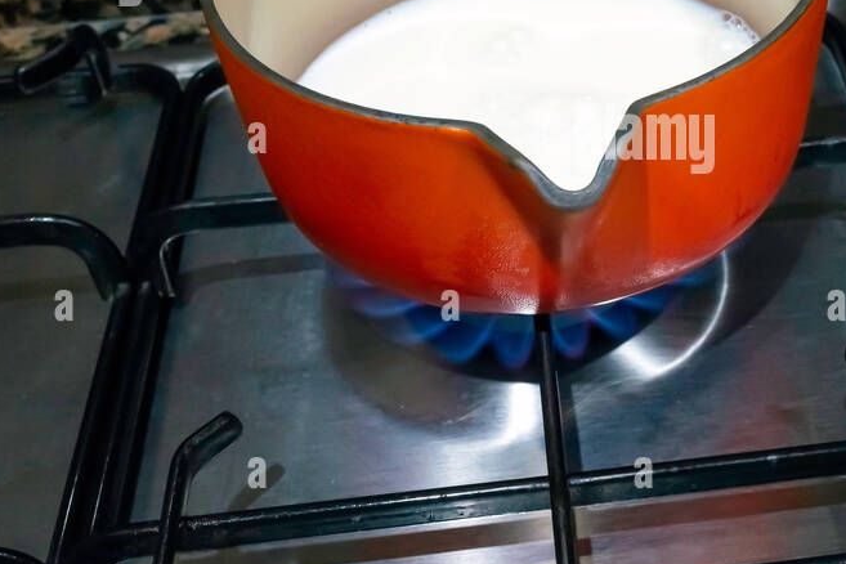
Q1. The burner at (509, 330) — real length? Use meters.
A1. 0.103 m

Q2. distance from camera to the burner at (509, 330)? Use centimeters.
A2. 52.3 cm

